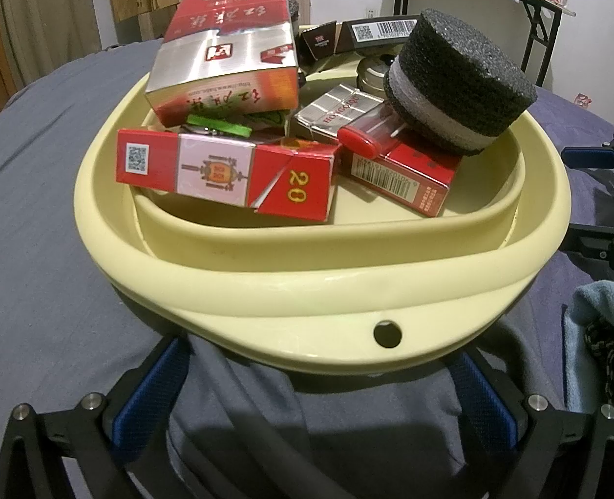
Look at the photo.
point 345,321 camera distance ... 7.3 cm
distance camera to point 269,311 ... 7.4 cm
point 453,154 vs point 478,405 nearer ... point 478,405
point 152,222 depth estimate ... 10.9 cm
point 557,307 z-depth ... 10.2 cm
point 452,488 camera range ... 7.1 cm
